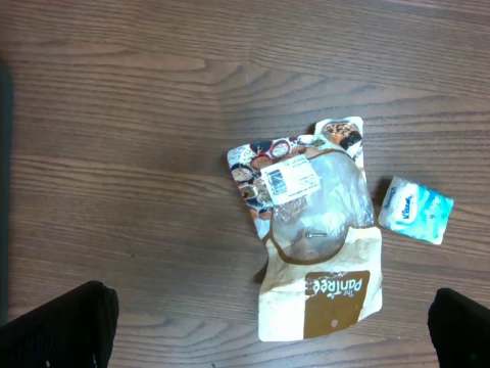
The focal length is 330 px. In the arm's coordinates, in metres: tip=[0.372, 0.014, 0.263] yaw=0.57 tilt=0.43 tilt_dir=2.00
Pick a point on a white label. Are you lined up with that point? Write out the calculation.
White label: at (291, 178)
Spot straight below the gripper: (254, 210)
Offset right in the image ≈ 0.035 m
Offset up in the image ≈ 0.032 m
Image right, in the arm's axes = (cos(yaw), sin(yaw)) = (cos(0.57), sin(0.57)) = (0.842, 0.540)
Image up, in the arm's axes = (-sin(yaw), cos(yaw)) = (-0.540, 0.842)
Move = offset right · image right + offset up · image up = 0.035 · (0.842, 0.540) + 0.032 · (-0.540, 0.842) = (0.012, 0.046) m
Goal = tip + move = (0.372, 0.014) + (0.012, 0.046) = (0.384, 0.060) m
Distance to move = √(0.012² + 0.046²) = 0.048 m
Lined up (within 0.02 m)? 0.048 ≥ 0.02, so no
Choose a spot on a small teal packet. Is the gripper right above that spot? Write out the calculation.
Small teal packet: at (415, 210)
Spot straight below the gripper: (254, 210)
Offset right in the image ≈ 0.163 m
Offset up in the image ≈ 0.002 m
Image right, in the arm's axes = (cos(yaw), sin(yaw)) = (cos(0.57), sin(0.57)) = (0.842, 0.540)
Image up, in the arm's axes = (-sin(yaw), cos(yaw)) = (-0.540, 0.842)
Move = offset right · image right + offset up · image up = 0.163 · (0.842, 0.540) + 0.002 · (-0.540, 0.842) = (0.136, 0.090) m
Goal = tip + move = (0.372, 0.014) + (0.136, 0.090) = (0.508, 0.104) m
Distance to move = √(0.136² + 0.090²) = 0.163 m
Lined up (within 0.02 m)? 0.163 ≥ 0.02, so no
